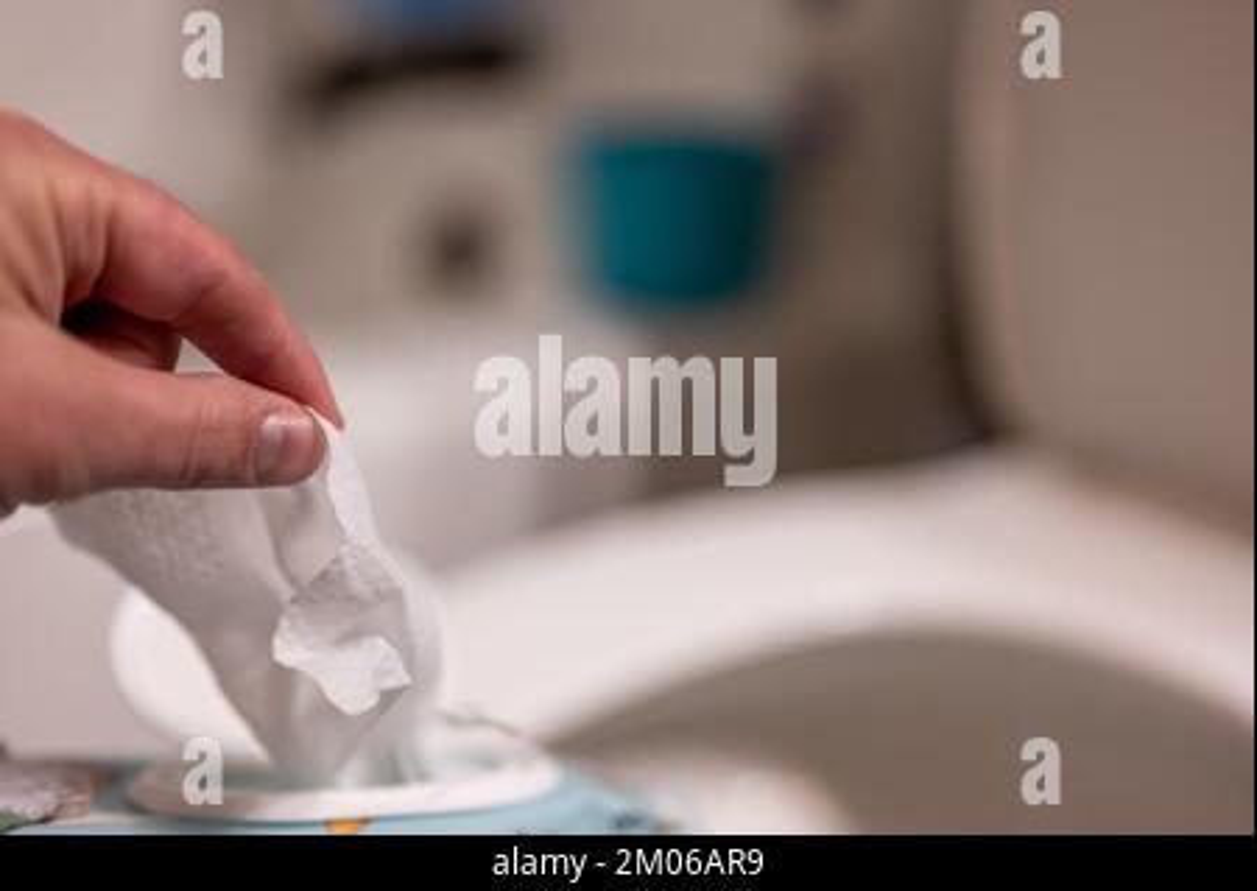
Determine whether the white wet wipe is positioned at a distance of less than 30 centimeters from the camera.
Nope.
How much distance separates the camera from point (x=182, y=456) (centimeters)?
48.6
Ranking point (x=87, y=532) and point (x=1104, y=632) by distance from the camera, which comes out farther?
point (x=1104, y=632)
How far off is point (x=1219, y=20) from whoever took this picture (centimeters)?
69.8
